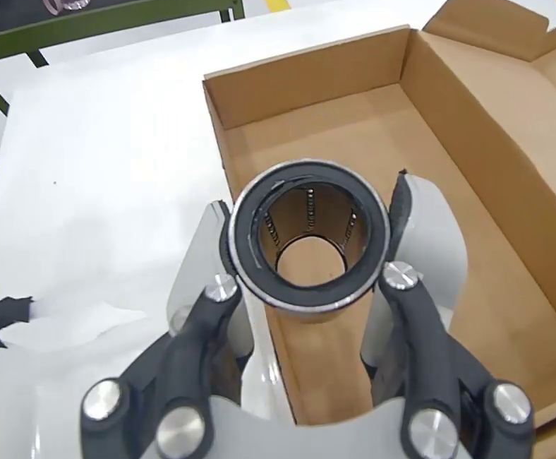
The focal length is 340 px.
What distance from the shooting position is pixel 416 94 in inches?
12.61

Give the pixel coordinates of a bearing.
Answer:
(277, 294)

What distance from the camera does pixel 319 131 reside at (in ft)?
1.085

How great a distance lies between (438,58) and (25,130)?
44.3 centimetres

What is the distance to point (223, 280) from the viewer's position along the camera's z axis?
9.4cm

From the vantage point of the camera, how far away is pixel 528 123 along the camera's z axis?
24.7 cm

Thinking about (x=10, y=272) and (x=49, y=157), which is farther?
(x=49, y=157)

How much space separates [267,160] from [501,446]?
0.955ft

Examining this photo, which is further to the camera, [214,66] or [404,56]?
[214,66]

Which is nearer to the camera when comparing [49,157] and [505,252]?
[505,252]

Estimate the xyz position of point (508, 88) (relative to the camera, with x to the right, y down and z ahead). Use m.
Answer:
(0.215, -0.132, 0.278)

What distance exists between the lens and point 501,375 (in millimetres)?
217

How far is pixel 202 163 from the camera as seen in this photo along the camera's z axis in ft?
1.120

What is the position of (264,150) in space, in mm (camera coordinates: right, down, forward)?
(-15, -76, 330)

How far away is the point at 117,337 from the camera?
0.894 ft

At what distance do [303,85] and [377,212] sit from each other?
25.6 centimetres

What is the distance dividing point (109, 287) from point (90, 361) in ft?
0.187

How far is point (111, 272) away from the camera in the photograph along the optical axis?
0.992ft
